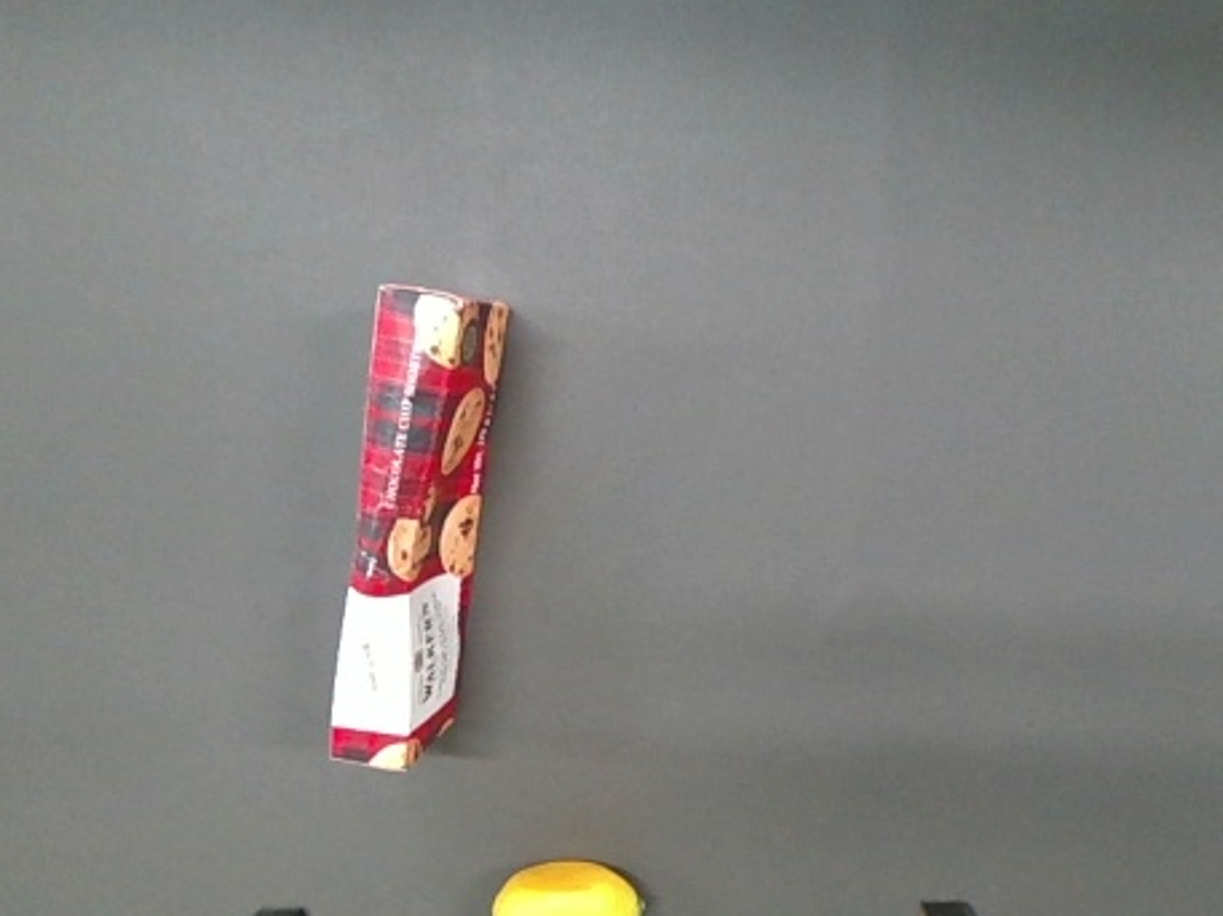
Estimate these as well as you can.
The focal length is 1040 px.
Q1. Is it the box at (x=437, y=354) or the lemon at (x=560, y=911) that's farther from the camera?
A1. lemon

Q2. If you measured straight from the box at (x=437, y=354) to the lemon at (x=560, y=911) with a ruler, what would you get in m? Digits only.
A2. 0.304

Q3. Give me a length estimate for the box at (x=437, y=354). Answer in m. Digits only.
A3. 0.227

